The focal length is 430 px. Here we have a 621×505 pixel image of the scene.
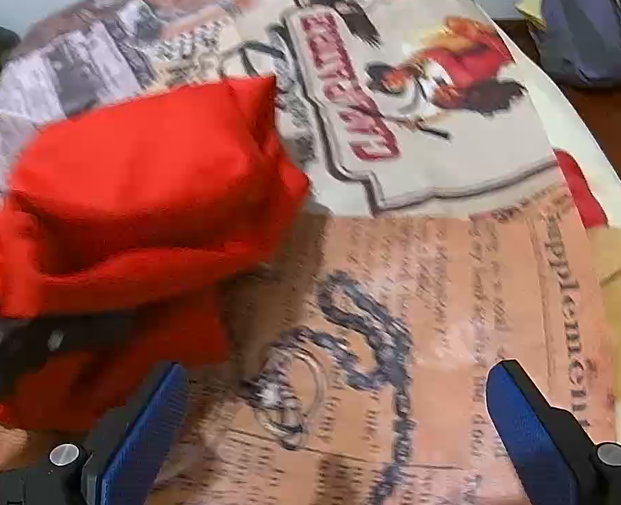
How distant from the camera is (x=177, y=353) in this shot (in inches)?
8.16

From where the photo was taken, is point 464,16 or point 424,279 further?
point 464,16

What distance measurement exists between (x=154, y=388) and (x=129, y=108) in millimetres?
232

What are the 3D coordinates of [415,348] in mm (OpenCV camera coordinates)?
(56, 52, 222)

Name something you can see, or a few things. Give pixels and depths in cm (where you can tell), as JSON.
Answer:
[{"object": "grey-blue bag", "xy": [590, 19], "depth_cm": 90.0}, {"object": "red garment", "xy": [140, 199]}, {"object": "bedspread", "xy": [417, 352], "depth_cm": 22.1}]

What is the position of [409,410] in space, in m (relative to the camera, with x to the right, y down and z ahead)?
(0.050, 0.081, 0.203)

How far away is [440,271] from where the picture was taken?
242 millimetres

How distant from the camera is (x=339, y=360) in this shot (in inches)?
8.98

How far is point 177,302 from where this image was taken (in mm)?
202

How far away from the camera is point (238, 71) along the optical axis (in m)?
0.425

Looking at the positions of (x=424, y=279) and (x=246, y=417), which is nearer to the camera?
(x=246, y=417)

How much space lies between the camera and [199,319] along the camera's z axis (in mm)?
208

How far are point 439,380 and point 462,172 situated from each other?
0.161 meters

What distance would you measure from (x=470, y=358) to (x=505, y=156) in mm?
172

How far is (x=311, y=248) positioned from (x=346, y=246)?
0.074 feet

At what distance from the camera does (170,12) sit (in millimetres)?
565

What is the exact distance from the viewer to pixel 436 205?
27.5 centimetres

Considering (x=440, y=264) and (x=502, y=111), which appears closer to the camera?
(x=440, y=264)
